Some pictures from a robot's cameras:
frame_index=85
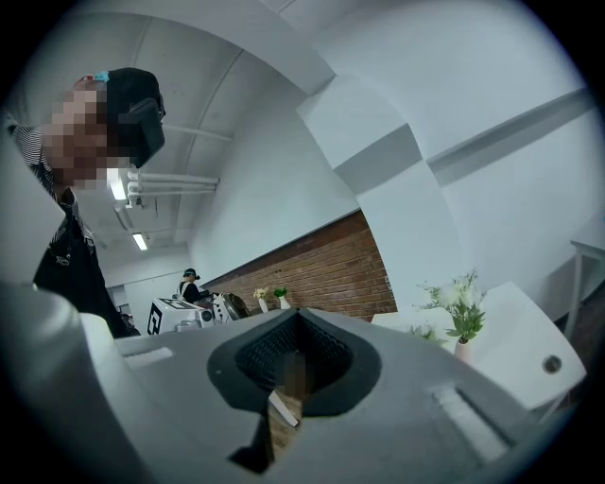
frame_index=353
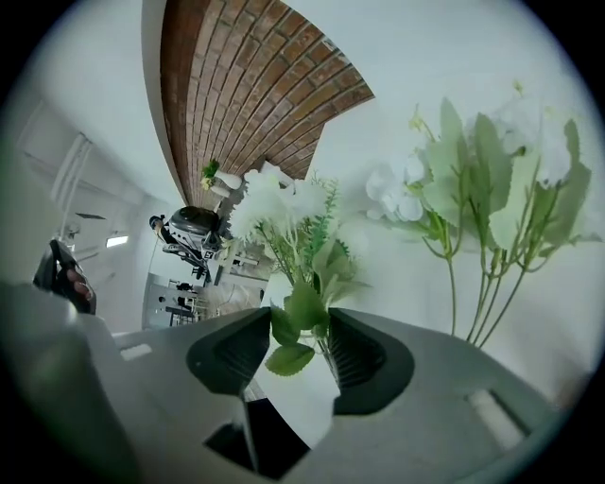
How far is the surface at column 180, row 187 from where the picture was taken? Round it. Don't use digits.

six feet

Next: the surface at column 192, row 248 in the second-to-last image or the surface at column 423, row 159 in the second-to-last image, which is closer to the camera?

the surface at column 423, row 159 in the second-to-last image

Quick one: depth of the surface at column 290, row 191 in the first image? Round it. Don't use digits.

four feet

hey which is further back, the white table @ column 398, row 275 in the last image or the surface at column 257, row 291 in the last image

the surface at column 257, row 291 in the last image

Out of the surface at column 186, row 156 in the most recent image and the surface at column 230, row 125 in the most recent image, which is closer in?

the surface at column 230, row 125 in the most recent image

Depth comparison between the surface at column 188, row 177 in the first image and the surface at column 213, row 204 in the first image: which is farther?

the surface at column 213, row 204 in the first image

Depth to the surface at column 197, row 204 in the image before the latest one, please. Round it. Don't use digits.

nine feet

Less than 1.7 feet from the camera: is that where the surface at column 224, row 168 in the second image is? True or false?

false

